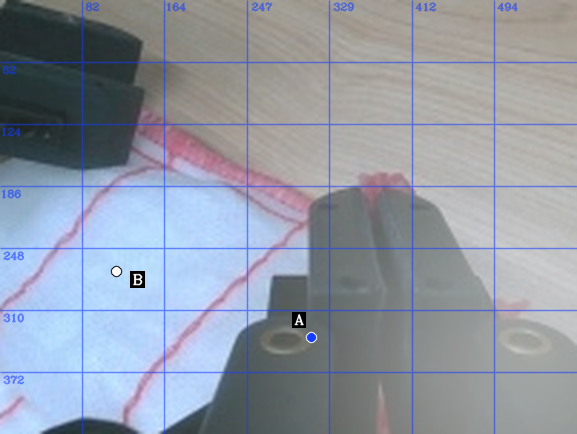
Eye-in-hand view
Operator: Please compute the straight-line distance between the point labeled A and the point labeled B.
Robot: About 7.7 cm apart.
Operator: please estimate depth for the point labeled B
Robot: 13.7 cm.
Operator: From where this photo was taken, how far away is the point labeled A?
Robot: That's 7.2 cm.
